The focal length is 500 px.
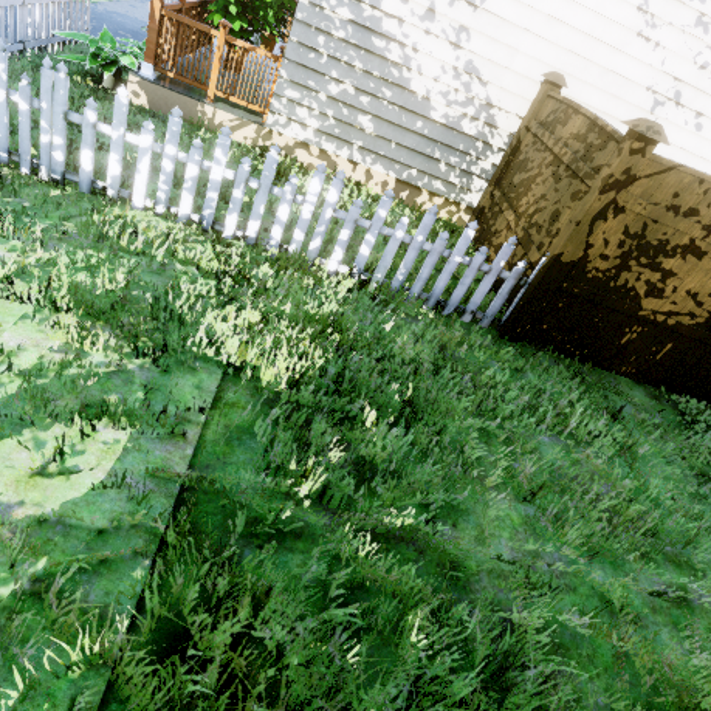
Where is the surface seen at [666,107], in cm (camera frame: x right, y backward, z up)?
(453, -685, 362)

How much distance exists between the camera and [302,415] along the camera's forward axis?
11.5 ft

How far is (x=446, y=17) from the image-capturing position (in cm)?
624

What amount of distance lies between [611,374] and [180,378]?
5013 millimetres

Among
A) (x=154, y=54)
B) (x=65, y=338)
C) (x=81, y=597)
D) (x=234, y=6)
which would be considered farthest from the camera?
(x=234, y=6)

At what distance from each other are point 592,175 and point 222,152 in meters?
3.70

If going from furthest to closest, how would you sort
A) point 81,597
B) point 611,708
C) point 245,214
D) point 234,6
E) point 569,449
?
point 234,6 → point 245,214 → point 569,449 → point 611,708 → point 81,597

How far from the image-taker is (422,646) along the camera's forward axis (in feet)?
8.70

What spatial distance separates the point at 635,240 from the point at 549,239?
0.87 metres

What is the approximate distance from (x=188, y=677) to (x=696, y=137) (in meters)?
8.91

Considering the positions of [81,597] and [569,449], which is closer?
[81,597]

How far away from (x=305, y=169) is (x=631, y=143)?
4.65 metres

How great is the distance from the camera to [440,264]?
6551 millimetres

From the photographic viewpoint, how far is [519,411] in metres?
4.49

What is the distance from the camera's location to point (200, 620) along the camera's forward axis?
240 cm

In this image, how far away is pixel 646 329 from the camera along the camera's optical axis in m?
5.62

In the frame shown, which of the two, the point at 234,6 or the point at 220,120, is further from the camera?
the point at 234,6

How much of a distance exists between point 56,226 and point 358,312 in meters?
2.71

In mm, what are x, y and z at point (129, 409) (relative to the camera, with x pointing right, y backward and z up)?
(-1386, -3110, -319)

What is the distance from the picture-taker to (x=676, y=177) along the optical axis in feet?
14.8

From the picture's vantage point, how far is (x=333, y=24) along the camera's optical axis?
6.32 metres

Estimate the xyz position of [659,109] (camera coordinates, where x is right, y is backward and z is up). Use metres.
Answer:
(4.43, -6.86, 3.60)

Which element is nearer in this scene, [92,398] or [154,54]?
[92,398]
